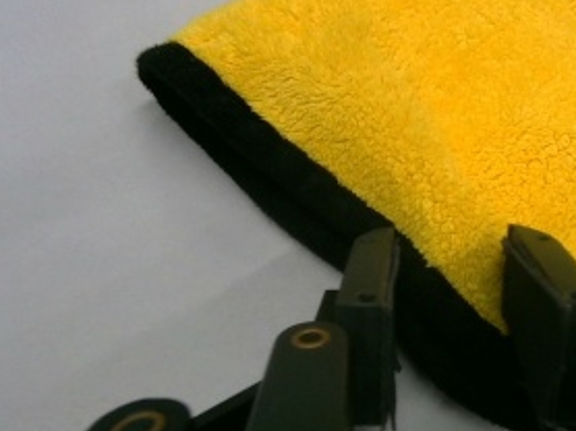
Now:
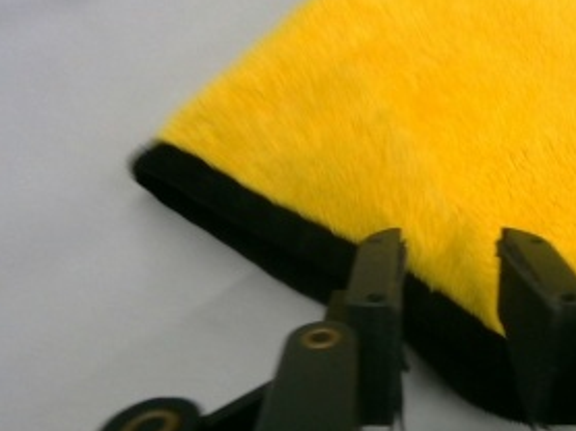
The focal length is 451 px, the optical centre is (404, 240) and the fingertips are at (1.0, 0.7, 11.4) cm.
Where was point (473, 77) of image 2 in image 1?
[528, 48]
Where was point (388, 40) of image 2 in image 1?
out of view
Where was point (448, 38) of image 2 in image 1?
[509, 2]
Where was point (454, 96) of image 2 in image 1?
[504, 62]
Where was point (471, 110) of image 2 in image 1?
[519, 80]
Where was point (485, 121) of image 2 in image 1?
[534, 94]
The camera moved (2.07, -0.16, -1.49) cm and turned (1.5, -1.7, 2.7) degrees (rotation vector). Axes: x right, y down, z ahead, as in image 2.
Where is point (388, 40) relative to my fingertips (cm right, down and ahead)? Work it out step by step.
Same point in image 1: out of view, so can't triangulate
Depth by eye ≈ 16.2 cm
Right of the camera = (x − centre x) × depth / focal length = (388 − 404) × 16.2 / 451 = -0.6 cm
Down from the camera = (y − centre y) × depth / focal length = (40 − 240) × 16.2 / 451 = -7.2 cm
Offset = (right, down, depth) − fingertips = (-0.6, -7.2, 16.2) − (1.0, 0.7, 11.4) = (-1.6, -7.9, 4.8) cm
Between the fingers? no
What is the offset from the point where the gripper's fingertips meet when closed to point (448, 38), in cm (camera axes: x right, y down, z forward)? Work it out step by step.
Same point in image 1: (509, 2)
Lens distortion: small
Without the rotation = (509, 2) rotated by (-1.5, 1.7, -2.7) degrees = (511, 10)
Disparity in x = 511 − 448 = 63 px
Pixels from centre = 511 − 404 = 107 px
Depth = (focal length × move right − pixels from centre × move ahead) / disparity = (451 × 2.07 − 107 × (-1.49)) / 63 = (933.57 − (-159.43)) / 63 = 1093 / 63 = 17.3 cm
Right of the camera = (x − centre x) × depth / focal length = (448 − 404) × 17.3 / 451 = 1.7 cm
Down from the camera = (y − centre y) × depth / focal length = (38 − 240) × 17.3 / 451 = -7.7 cm
Offset = (right, down, depth) − fingertips = (1.7, -7.7, 17.3) − (1.0, 0.7, 11.4) = (0.7, -8.4, 5.9) cm
Between the fingers? no
